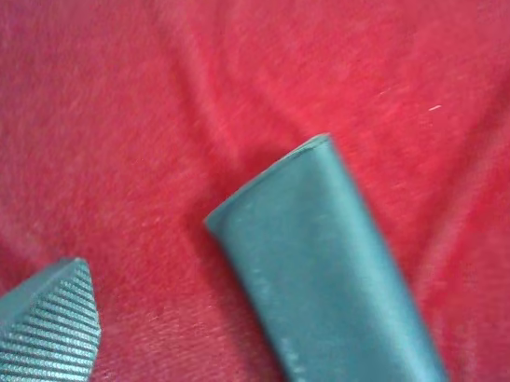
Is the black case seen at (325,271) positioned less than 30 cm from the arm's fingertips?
Yep
